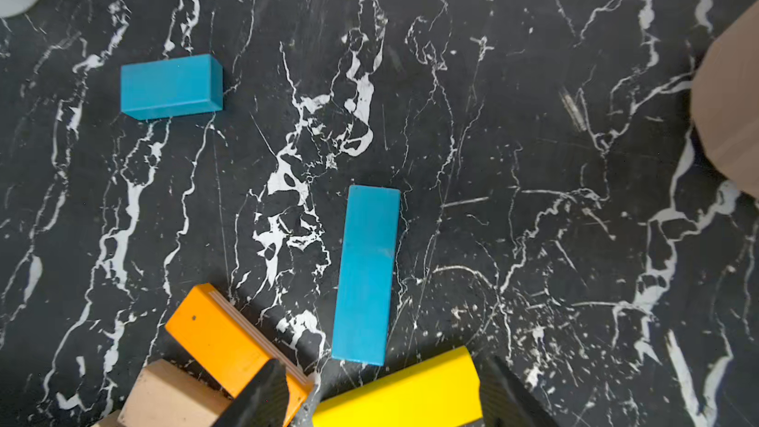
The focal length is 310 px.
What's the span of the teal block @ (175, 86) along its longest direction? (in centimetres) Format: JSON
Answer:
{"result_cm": 6.2}
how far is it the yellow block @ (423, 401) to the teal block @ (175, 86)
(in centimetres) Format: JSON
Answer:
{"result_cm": 22.5}
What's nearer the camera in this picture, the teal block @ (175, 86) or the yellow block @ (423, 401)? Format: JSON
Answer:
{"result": "yellow block"}
